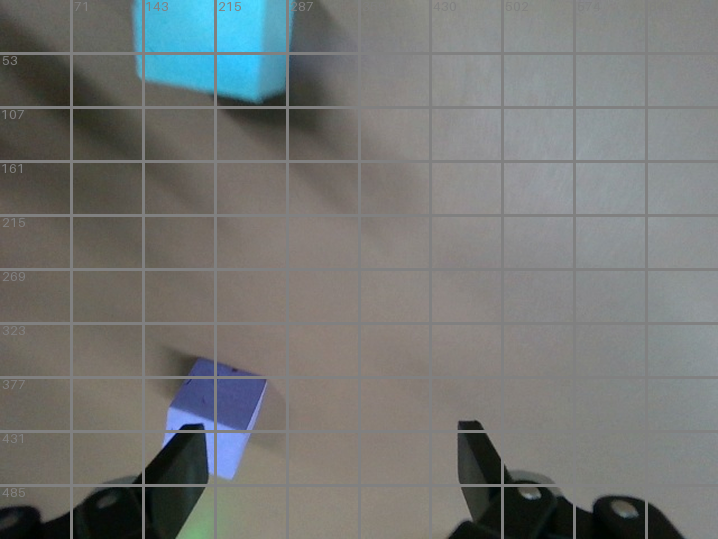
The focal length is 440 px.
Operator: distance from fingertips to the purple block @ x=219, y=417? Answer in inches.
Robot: around 7.5 inches
